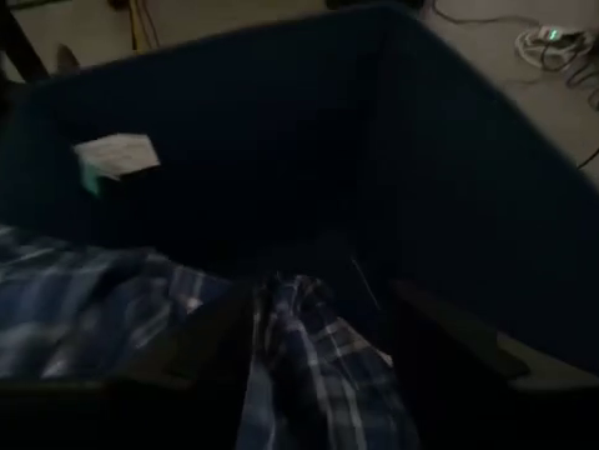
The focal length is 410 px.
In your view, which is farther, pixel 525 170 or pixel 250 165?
pixel 250 165

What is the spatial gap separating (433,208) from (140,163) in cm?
22.8

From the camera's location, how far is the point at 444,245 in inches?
12.34

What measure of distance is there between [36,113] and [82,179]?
0.06 m

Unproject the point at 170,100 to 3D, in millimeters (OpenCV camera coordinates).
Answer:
(-89, -85, 273)

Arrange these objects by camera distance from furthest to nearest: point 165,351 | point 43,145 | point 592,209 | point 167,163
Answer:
point 167,163
point 43,145
point 592,209
point 165,351

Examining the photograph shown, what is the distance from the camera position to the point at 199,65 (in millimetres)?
263

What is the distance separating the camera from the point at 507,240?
9.93 inches

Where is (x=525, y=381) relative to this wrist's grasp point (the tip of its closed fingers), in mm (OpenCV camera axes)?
(27, 3, -52)

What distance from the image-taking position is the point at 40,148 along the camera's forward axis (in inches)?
9.71

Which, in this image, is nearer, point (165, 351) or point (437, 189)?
point (165, 351)

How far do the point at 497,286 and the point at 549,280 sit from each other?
0.139ft

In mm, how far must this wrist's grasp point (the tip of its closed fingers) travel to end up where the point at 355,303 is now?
332

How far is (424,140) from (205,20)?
1.96 m

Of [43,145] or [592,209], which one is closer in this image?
[592,209]

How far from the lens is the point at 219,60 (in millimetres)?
265

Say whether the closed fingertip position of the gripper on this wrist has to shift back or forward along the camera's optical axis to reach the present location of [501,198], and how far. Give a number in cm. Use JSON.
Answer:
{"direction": "forward", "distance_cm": 13.9}

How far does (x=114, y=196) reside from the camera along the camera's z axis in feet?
1.04

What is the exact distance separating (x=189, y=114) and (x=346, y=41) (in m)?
0.12

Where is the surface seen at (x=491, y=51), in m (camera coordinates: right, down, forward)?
(0.849, -0.768, 1.823)

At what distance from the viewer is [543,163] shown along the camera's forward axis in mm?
217

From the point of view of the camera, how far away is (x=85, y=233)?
0.927 feet

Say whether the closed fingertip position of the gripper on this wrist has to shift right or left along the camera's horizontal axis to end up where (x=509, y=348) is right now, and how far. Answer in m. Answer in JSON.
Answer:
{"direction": "right", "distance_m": 0.030}

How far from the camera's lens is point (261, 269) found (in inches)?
17.76

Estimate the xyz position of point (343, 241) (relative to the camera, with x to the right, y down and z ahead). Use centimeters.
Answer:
(5.0, 2.0, 46.8)

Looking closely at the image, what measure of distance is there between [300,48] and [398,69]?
76 millimetres

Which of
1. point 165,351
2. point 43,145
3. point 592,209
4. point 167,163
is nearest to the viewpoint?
point 165,351
